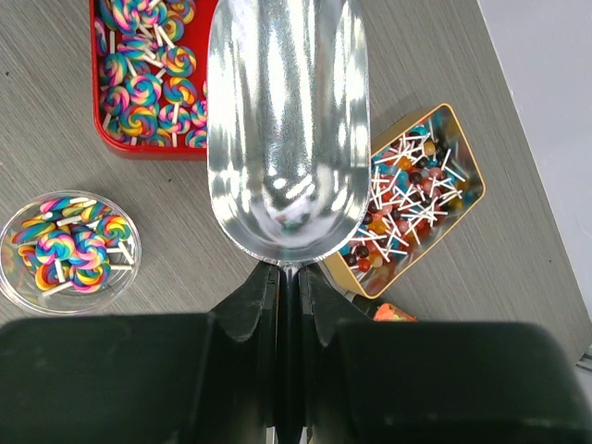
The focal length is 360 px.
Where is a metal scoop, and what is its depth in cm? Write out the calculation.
Position in the image: (289, 127)
Edge pixels: (208, 176), (369, 175)
Apparent size = sqrt((369 - 208)^2 + (176 - 175)^2) = 161 px
Real size: about 5.5 cm
Depth = focal length * real size / apparent size = 360 * 5.5 / 161 = 12.3 cm
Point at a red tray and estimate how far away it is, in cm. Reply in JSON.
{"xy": [196, 36], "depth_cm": 30.7}
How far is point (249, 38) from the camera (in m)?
0.114
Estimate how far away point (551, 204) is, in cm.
51.9
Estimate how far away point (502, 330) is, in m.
0.034
